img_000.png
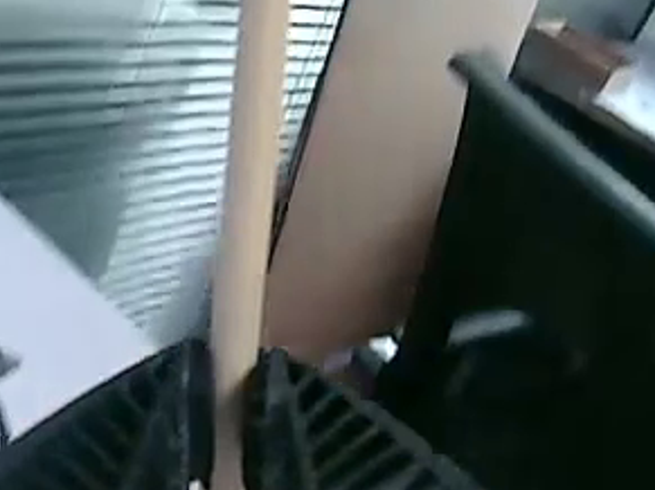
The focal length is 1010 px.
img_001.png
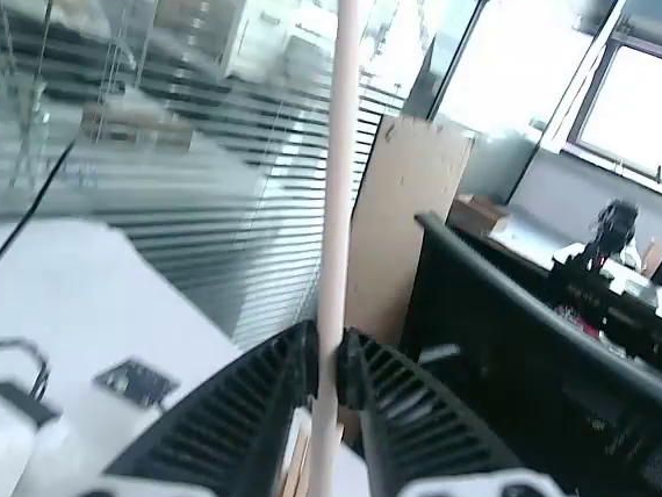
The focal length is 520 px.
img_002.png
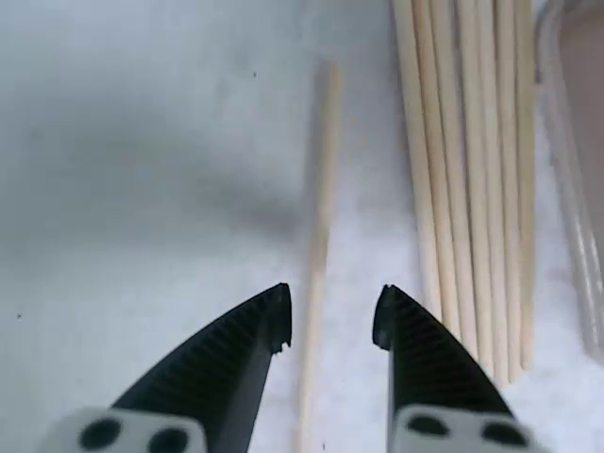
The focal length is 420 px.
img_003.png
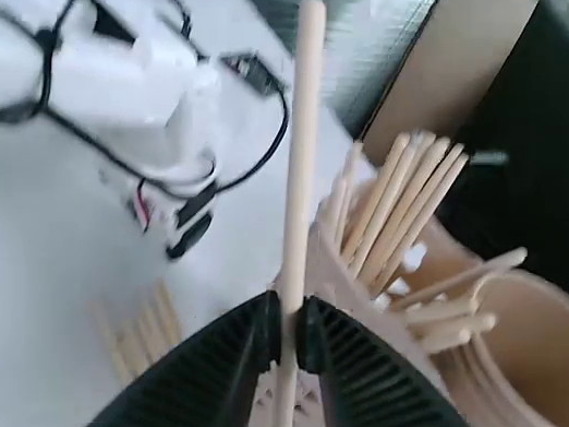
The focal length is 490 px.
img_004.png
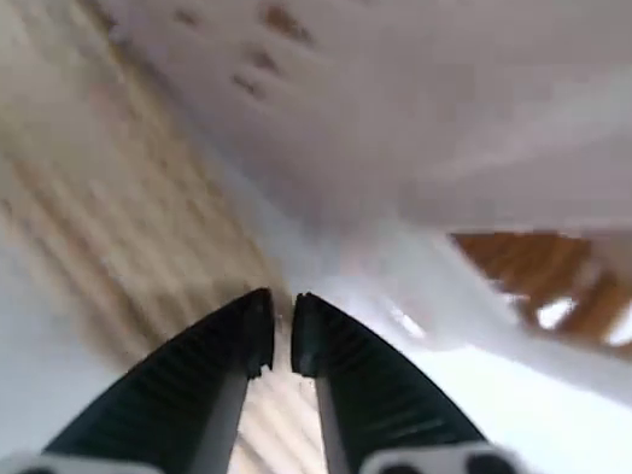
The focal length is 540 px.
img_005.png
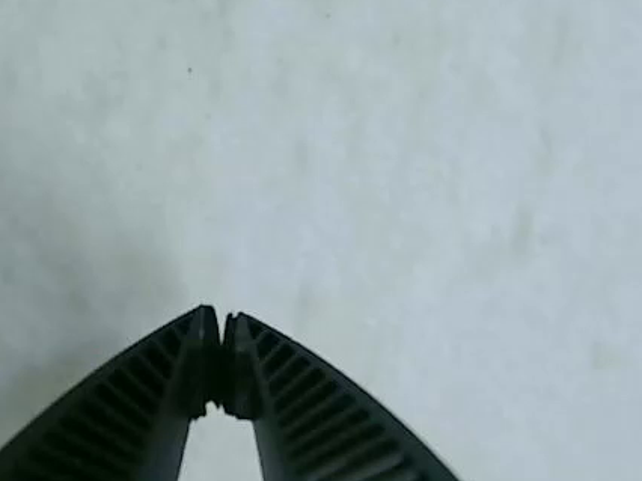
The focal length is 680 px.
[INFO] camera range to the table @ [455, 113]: 19.1 cm
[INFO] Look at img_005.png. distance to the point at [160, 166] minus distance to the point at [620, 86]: -6.3 cm
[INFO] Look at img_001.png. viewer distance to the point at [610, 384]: 50.2 cm
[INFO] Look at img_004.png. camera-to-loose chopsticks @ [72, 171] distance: 12.5 cm
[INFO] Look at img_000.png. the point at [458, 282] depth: 83.7 cm
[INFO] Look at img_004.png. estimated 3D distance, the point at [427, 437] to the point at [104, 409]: 5.2 cm
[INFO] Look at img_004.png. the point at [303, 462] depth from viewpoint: 13.8 cm
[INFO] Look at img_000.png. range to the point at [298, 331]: 144.1 cm
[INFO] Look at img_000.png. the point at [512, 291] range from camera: 76.7 cm
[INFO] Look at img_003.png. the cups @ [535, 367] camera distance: 22.9 cm
